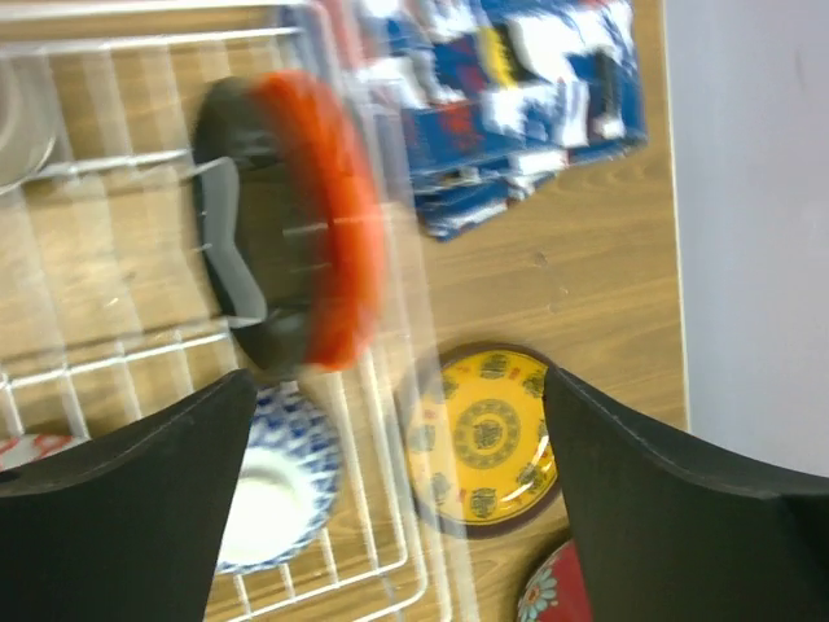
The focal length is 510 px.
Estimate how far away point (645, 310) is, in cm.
42.0
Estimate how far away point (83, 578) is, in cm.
7.3
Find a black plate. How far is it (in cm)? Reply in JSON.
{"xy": [277, 284], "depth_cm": 24.2}
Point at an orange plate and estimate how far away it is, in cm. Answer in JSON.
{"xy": [327, 161], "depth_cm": 20.4}
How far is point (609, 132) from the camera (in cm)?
33.0
